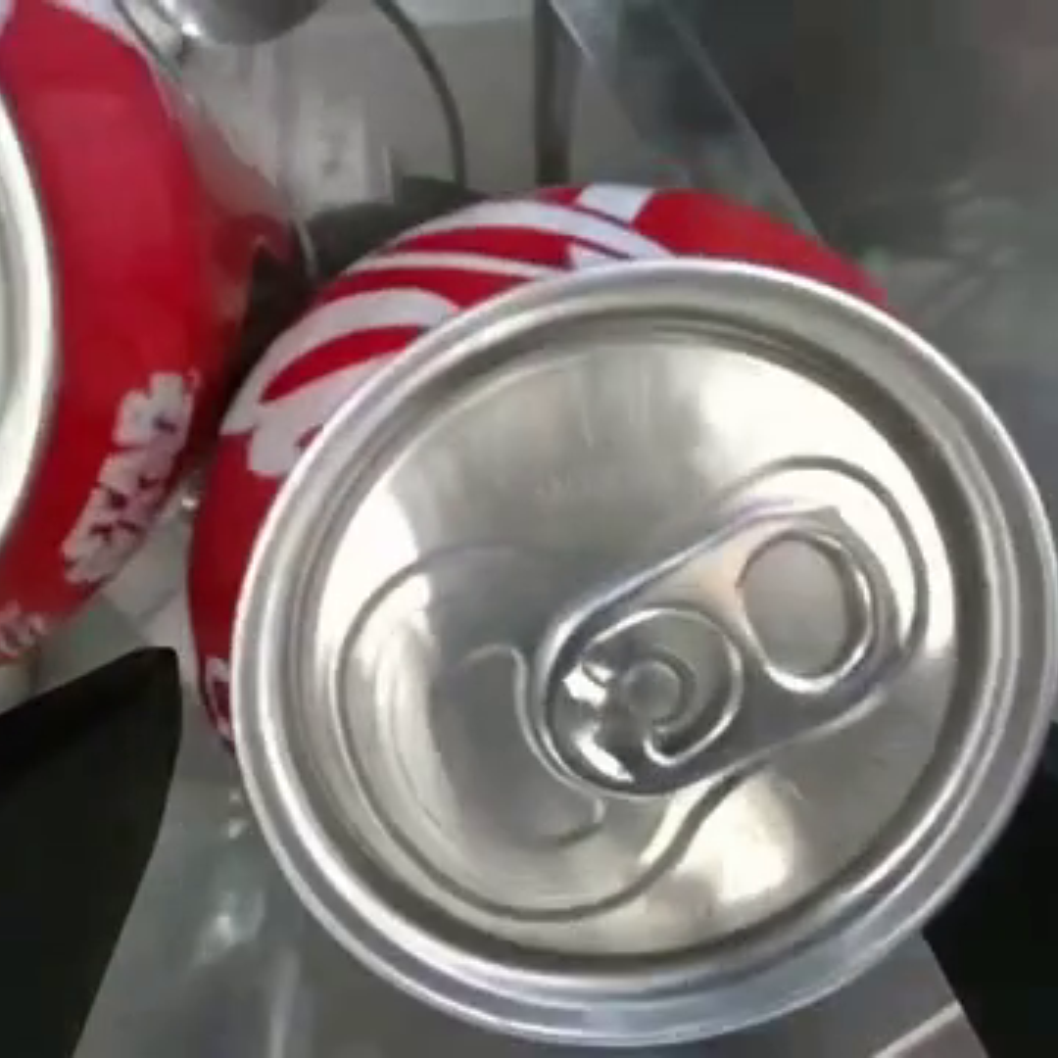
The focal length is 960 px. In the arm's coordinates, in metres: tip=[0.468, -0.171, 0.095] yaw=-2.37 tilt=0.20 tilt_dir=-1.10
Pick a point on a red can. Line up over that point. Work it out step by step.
Red can: pixel (636, 706)
Spot straight below the gripper: (515, 704)
Error right in the picture ≈ 0.001 m
Error up in the picture ≈ 0.016 m
Picture right, in the arm's axes = (cos(yaw), sin(yaw)) = (cos(-2.37), sin(-2.37)) = (-0.717, -0.697)
Picture up, in the arm's axes = (-sin(yaw), cos(yaw)) = (0.697, -0.717)
Move = error right × picture right + error up × picture up = 0.001 × (-0.717, -0.697) + 0.016 × (0.697, -0.717) = (0.010, -0.012) m
Target = tip + move = (0.468, -0.171) + (0.010, -0.012) = (0.478, -0.183) m
Length of the move = √(0.010² + (-0.012)²) = 0.016 m
Lined up to begin with (within 0.02 m)? 0.016 < 0.02, so yes
